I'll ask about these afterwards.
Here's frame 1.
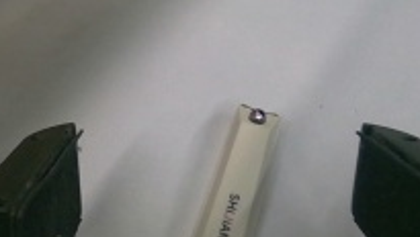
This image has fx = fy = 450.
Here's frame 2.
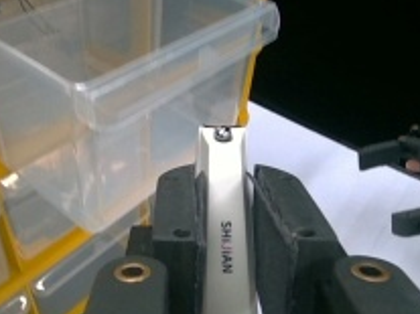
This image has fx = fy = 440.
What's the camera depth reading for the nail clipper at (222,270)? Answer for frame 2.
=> 8.7 cm
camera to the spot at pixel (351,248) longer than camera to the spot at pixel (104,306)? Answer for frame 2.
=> yep
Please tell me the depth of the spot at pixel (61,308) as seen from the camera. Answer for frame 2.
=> 35.4 cm
